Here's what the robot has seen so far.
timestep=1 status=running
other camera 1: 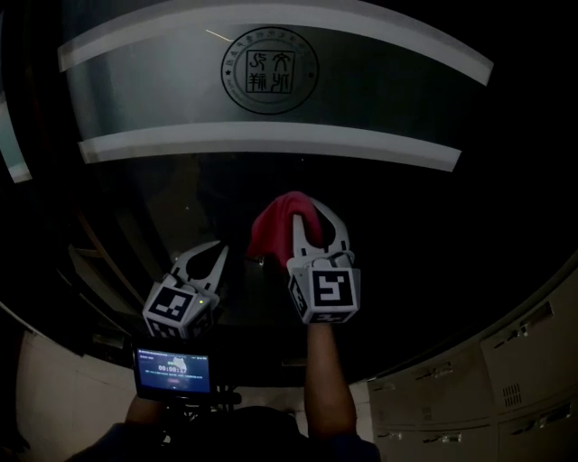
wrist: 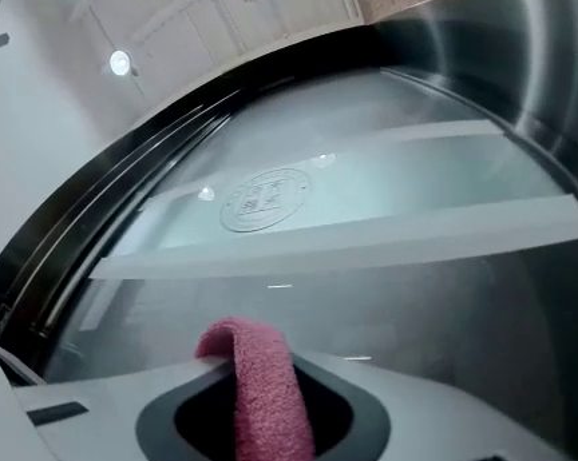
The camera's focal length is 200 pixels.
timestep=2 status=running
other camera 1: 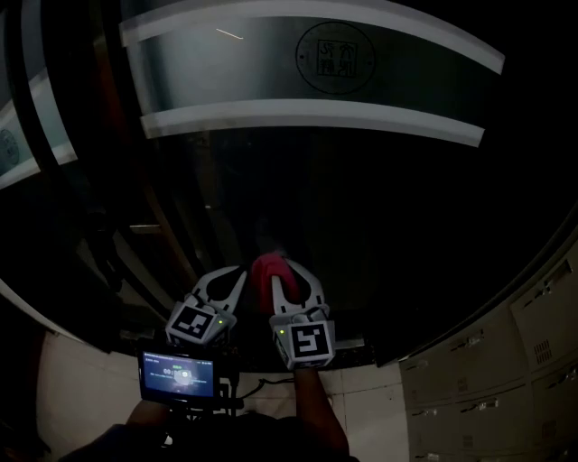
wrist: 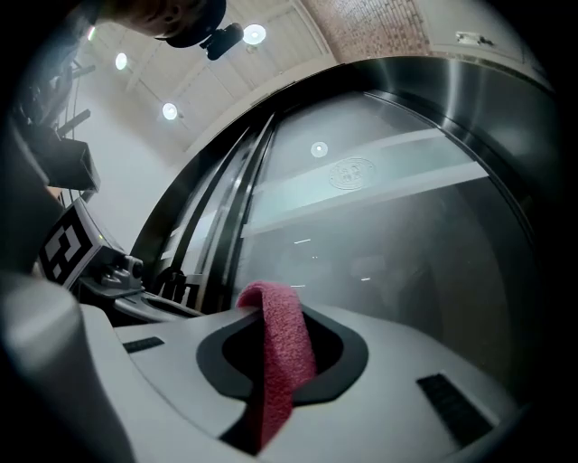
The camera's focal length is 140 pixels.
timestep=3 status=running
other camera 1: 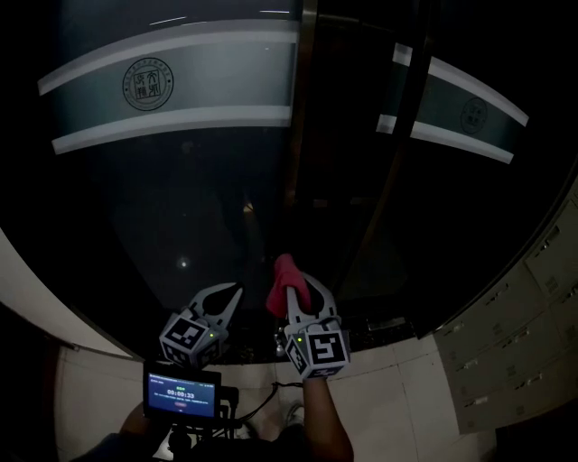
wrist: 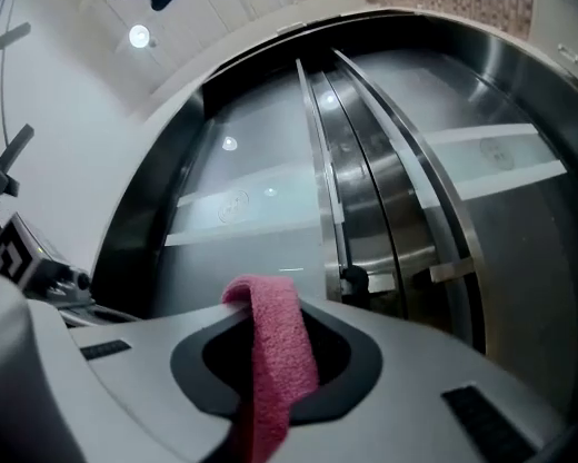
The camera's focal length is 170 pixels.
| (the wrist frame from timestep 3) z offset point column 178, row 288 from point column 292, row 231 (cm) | 7 |
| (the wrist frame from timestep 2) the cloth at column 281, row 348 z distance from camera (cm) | 6 |
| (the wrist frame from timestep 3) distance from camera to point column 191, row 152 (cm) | 84 |
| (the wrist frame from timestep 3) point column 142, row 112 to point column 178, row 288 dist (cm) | 475 |
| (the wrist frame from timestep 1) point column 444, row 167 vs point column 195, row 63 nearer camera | point column 444, row 167 |
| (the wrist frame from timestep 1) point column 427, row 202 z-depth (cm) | 15 |
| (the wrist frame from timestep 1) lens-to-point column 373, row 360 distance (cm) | 10 |
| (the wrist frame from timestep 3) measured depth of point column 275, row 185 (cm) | 50 |
